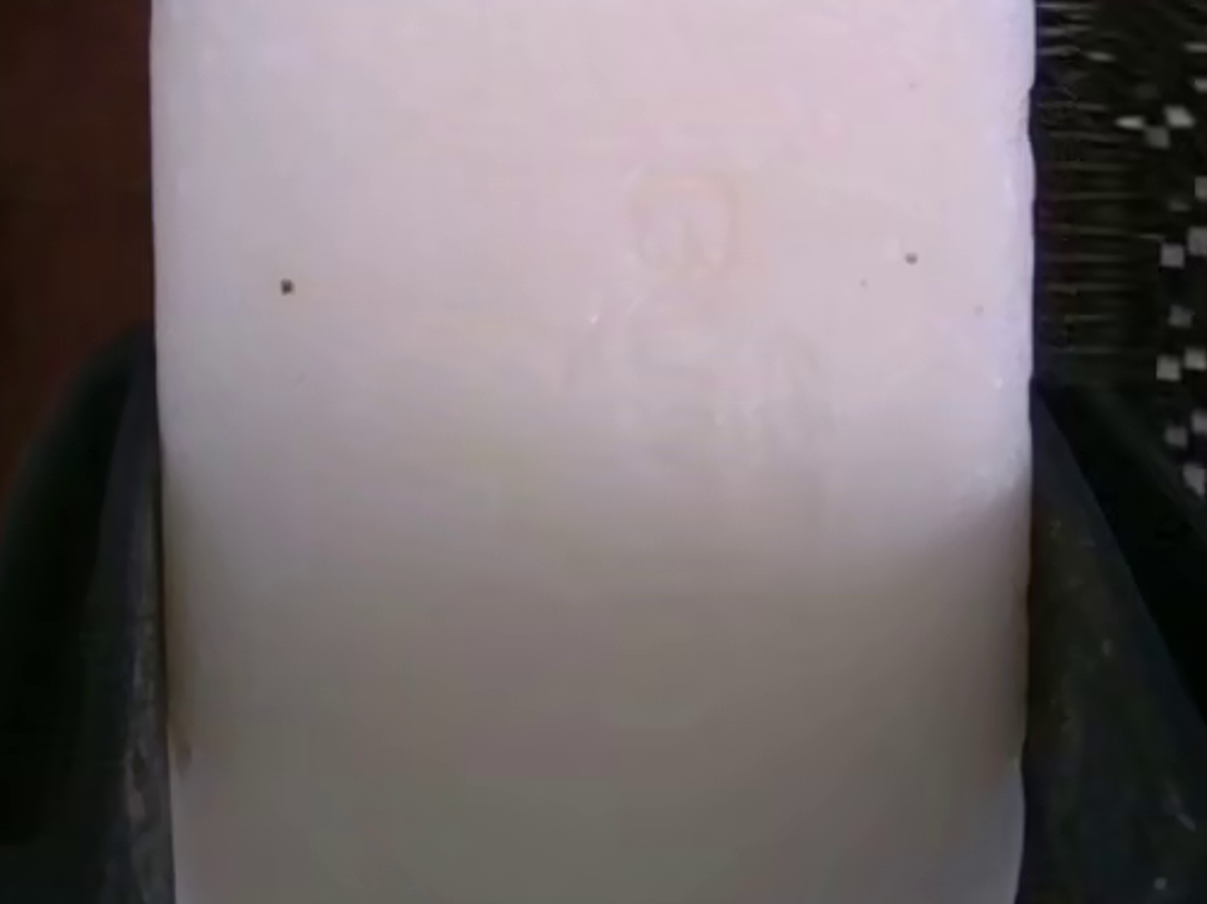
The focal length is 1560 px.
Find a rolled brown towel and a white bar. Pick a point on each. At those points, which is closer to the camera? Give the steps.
Rolled brown towel: at (51, 99), depth ≈ 25.3 cm
White bar: at (583, 412), depth ≈ 10.8 cm
Compare the depths: 10.8 < 25.3
Closer: white bar
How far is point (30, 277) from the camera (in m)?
0.257
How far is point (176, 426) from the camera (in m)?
0.111
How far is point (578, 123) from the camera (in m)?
0.108
